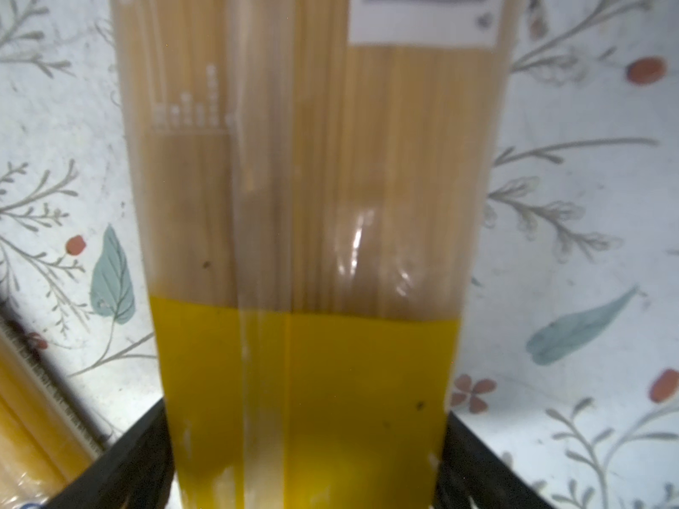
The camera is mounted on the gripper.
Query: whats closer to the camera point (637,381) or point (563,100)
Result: point (563,100)
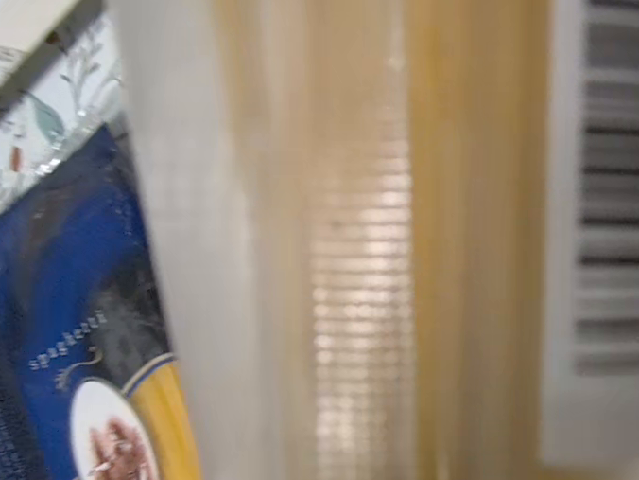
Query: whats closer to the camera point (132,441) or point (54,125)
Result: point (132,441)
